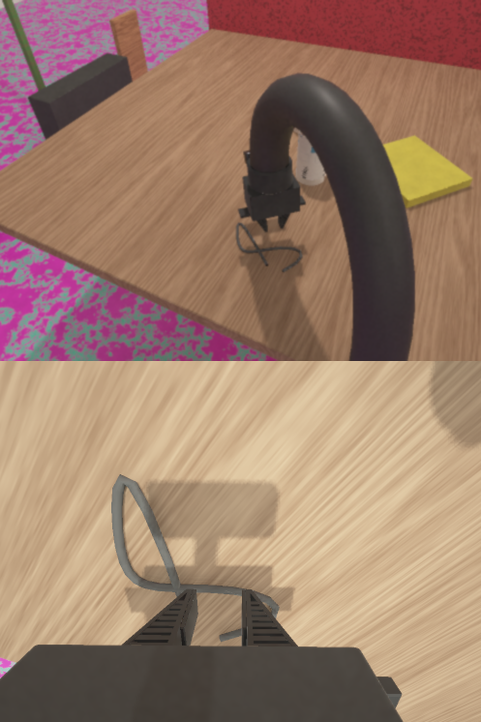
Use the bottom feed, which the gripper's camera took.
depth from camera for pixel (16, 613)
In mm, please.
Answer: 161mm
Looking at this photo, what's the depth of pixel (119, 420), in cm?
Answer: 11cm
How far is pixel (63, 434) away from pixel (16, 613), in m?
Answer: 0.14m
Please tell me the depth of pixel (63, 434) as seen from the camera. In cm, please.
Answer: 11cm
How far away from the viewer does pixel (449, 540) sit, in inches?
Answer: 6in
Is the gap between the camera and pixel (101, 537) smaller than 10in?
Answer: yes
